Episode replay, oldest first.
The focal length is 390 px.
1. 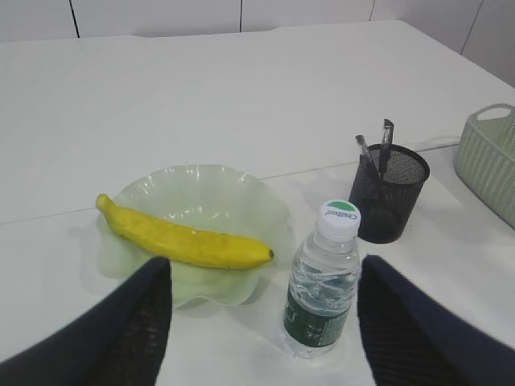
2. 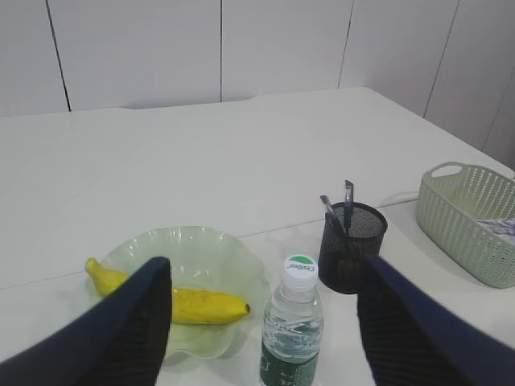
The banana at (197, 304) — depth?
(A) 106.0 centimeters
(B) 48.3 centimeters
B
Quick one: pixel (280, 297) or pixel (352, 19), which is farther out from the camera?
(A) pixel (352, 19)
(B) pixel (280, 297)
A
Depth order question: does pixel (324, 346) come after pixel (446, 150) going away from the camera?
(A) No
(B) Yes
A
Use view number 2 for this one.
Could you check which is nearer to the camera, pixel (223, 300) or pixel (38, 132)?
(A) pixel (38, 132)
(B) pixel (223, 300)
B
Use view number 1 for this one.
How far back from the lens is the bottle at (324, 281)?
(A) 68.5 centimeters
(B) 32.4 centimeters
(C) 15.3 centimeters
B
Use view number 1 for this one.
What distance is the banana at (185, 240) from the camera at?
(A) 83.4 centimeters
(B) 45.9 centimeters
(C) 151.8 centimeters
B
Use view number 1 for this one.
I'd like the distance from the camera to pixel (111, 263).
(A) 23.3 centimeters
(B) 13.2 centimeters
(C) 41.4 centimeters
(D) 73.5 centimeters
C
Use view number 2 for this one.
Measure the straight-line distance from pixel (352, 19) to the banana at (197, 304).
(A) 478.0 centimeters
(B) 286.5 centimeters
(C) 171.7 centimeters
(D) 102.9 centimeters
D
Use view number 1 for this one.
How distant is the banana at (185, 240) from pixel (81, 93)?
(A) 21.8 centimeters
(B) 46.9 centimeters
B
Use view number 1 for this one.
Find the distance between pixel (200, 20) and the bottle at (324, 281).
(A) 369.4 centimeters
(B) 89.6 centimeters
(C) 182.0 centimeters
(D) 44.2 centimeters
B
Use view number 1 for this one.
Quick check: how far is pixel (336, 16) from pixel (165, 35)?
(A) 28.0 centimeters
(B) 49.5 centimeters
B
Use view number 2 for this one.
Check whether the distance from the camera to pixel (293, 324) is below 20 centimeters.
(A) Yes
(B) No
B
